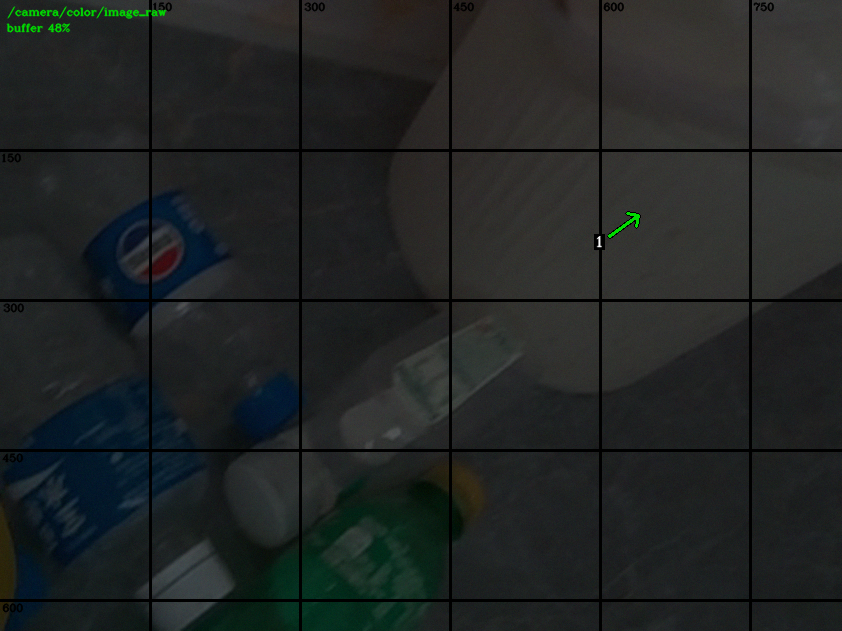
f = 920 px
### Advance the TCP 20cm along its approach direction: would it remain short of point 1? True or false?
true

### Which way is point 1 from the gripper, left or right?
right

